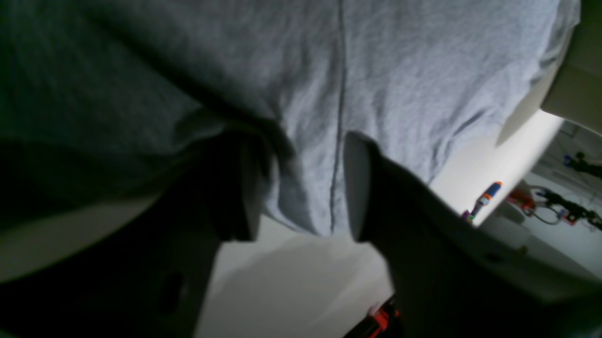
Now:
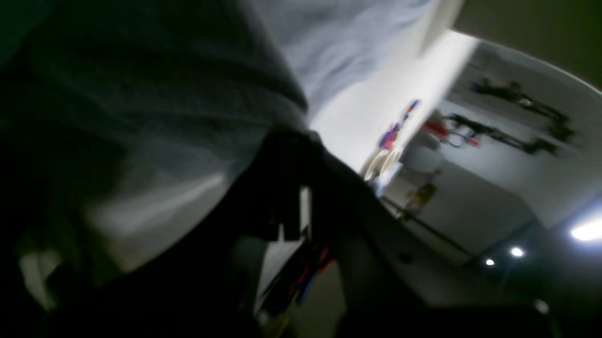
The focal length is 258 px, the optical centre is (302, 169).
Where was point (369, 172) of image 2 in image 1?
hidden
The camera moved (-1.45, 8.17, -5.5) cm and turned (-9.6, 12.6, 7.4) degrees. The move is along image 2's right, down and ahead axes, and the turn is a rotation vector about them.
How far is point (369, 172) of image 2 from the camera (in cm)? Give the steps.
Match in image 1: hidden, so can't triangulate
Depth by eye: about 82.2 cm
